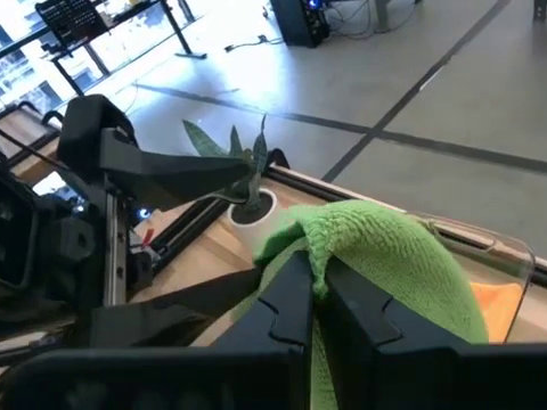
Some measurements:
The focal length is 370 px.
> I'm checking: pixel x=88, y=255 further than 30 cm from the camera? Yes or no?
no
> Need depth of pixel x=488, y=72 from the camera. In centimeters, please. Digits only.
232.9
> Find the depth of pixel x=504, y=328. In centimeters, please. Digits only.
38.5
> how far behind pixel x=106, y=300, depth-wise, is pixel x=327, y=27 in centimeters? Digits only.
342.8
> At what distance from the camera does pixel x=206, y=126 appear in centimeters? Digits only.
323.7
